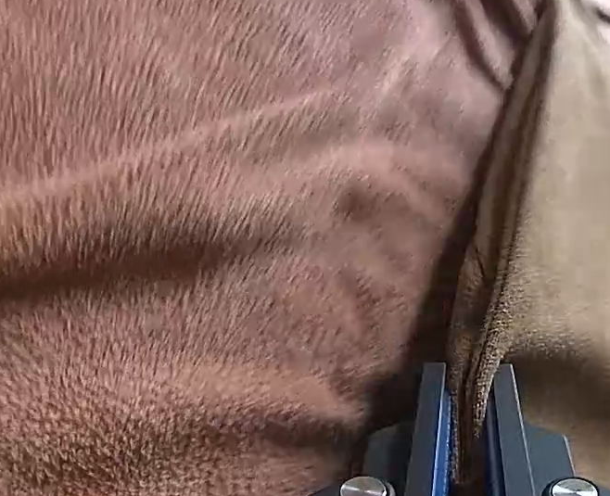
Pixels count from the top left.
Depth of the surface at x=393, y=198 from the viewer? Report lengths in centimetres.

~16.0 centimetres

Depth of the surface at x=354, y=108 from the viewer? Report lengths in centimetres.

~16.2 centimetres

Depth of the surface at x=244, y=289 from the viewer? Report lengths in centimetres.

~12.4 centimetres

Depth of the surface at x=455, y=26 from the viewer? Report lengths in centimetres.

~21.2 centimetres

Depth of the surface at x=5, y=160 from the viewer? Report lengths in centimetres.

~10.1 centimetres

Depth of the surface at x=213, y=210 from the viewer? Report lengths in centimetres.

~12.1 centimetres

